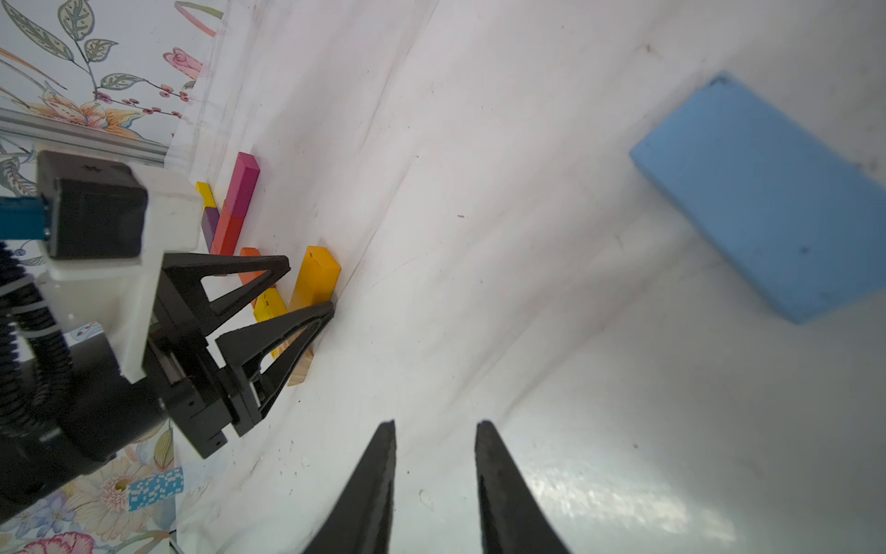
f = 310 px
How much space is there between your fingertips and the light blue block at 782,204?
=> 11.1 cm
